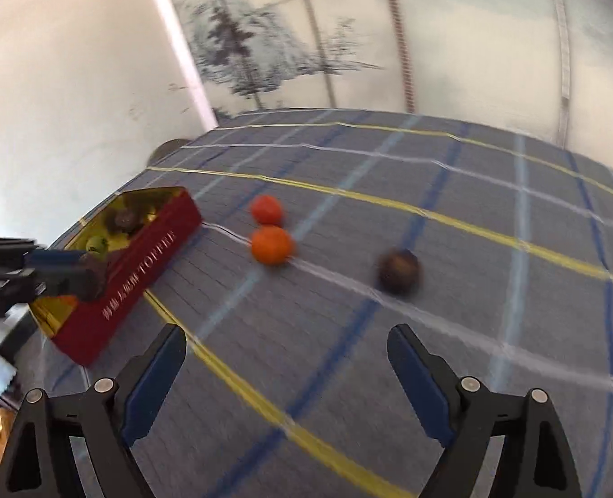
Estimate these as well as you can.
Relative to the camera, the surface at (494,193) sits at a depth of 25.6 cm.
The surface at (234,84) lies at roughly 139.2 cm from the camera.
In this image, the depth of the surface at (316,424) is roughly 13.9 cm.
